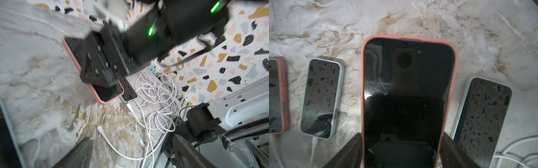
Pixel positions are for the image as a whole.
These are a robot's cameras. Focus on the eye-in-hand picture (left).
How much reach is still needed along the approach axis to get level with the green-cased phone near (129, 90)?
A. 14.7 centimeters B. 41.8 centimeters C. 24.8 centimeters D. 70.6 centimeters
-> C
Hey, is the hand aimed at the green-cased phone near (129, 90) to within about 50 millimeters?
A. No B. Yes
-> A
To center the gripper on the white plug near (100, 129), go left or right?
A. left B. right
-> A
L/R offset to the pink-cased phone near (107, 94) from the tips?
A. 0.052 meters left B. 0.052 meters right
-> A
